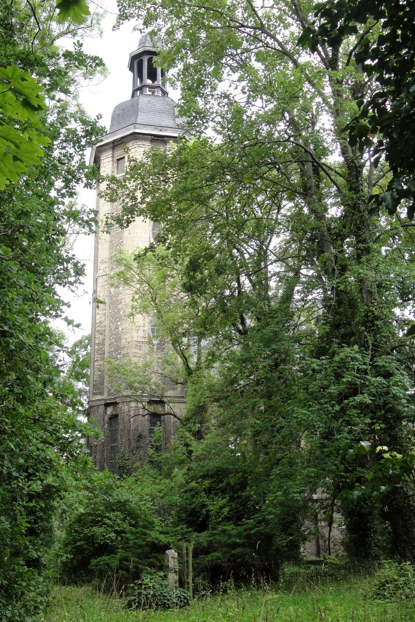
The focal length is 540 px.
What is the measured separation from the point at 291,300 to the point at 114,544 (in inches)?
313

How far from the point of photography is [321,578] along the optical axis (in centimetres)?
1098

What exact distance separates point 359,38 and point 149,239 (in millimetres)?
19211

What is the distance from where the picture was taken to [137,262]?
54.2ft

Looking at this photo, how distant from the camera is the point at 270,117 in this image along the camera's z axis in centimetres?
1101

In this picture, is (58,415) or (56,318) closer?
(58,415)

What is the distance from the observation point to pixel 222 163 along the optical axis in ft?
39.4

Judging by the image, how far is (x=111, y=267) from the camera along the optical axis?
100ft

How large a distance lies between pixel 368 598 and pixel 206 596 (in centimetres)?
346

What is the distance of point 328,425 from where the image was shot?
9.97m

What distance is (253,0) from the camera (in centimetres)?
1397

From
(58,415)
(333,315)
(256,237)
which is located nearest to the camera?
(58,415)

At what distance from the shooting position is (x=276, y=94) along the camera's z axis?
11031 millimetres

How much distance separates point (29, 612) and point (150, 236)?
26896mm

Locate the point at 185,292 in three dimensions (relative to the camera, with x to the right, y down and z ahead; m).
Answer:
(-0.56, -0.48, 13.96)

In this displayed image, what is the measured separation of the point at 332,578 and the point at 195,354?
1187cm

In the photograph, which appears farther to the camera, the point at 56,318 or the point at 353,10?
the point at 56,318

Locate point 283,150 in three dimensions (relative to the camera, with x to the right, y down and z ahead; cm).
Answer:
(161, -341, 1145)

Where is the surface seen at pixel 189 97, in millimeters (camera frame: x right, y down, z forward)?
(-405, -4894, 12367)

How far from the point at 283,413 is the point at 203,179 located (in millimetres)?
5422

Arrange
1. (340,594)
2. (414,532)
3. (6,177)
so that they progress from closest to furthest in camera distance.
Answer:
(6,177), (340,594), (414,532)

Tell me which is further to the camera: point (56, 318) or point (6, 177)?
point (56, 318)

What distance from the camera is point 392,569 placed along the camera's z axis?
27.3ft
